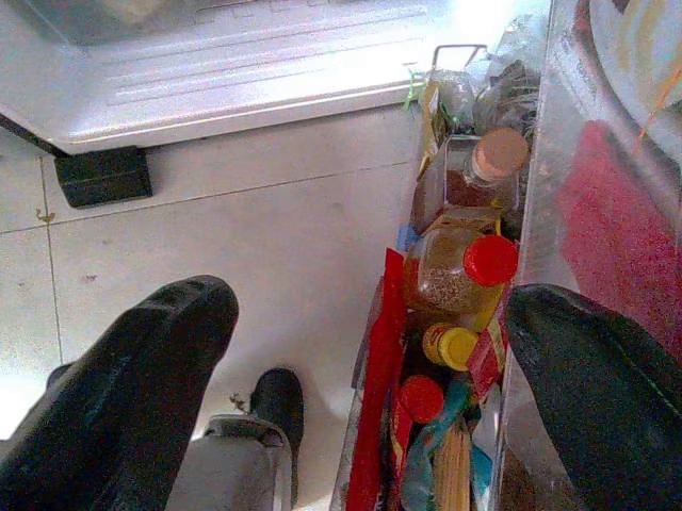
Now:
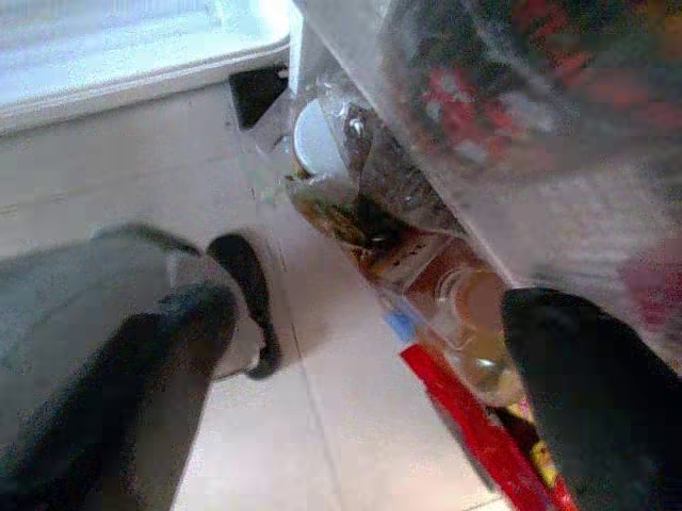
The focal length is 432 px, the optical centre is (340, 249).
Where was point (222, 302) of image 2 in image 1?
on the gripper
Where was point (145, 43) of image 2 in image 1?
[365, 62]
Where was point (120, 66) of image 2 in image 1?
[343, 80]
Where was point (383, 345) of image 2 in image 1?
hidden
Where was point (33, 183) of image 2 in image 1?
[249, 176]
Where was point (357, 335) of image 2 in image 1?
hidden
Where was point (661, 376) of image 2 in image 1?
on the gripper
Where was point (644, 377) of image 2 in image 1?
on the gripper
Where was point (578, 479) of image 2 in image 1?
on the gripper
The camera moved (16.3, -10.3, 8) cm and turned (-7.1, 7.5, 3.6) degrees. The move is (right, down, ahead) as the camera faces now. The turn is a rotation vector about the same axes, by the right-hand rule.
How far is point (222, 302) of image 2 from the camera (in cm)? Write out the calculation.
Same point in image 1: it moves with the camera, so can't triangulate
Depth ~ 9.9 cm
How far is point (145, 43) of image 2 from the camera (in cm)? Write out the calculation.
Same point in image 1: (365, 62)
Lens distortion: small
With the camera's turn undone = (365, 62) rotated by (7.1, -7.5, -3.6) degrees = (294, -6)
Shift in x = 294 - 145 = 149 px
Pixels from centre = 294 - 340 = -46 px
Depth = (focal length * move right - pixels from centre * move ahead) / shift = (432 * 16.3 - (-46) * 8) / 149 = (7041.6 - (-368)) / 149 = 7409.6 / 149 = 49.7 cm
